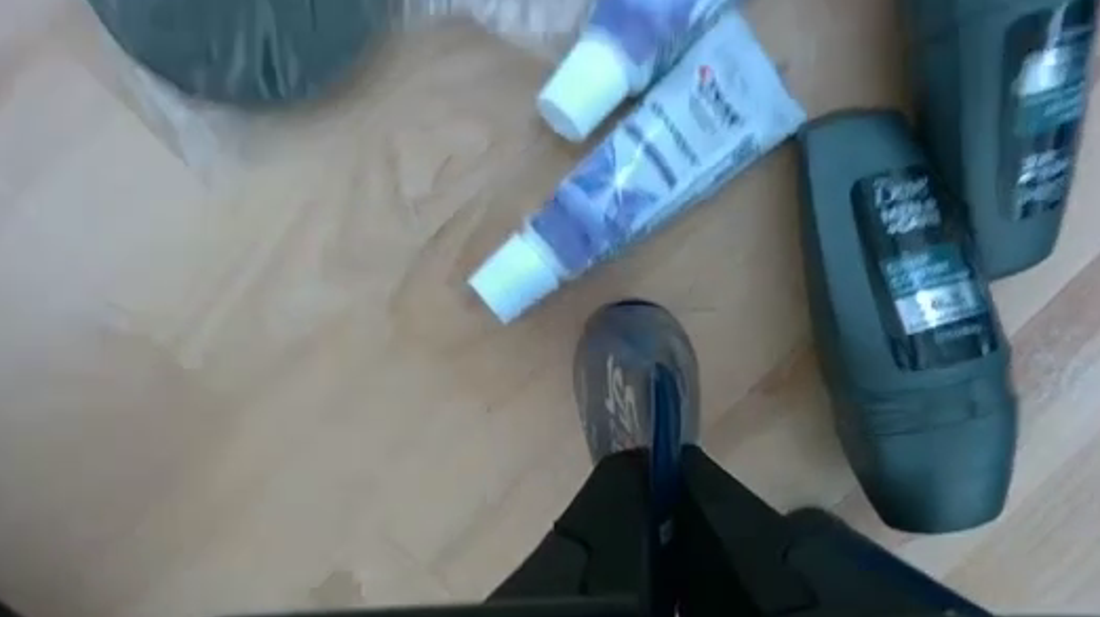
Next: overall length of the cap at 584,91. Report lengths in meters. -> 0.024
Edge to edge, how wide is the cap at 584,91, in meters? -> 0.015
